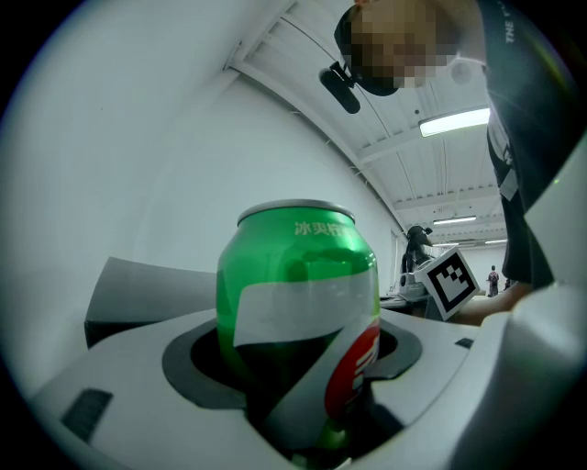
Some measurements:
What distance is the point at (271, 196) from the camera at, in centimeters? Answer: 104 centimeters
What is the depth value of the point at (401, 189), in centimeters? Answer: 232 centimeters
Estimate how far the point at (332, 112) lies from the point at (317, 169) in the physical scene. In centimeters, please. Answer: 76 centimeters
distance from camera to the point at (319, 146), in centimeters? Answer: 148 centimeters
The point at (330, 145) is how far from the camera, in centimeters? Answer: 163 centimeters
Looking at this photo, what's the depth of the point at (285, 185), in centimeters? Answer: 113 centimeters
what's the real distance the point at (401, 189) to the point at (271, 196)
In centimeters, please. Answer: 275 centimeters
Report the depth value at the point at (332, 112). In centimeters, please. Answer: 127 centimeters
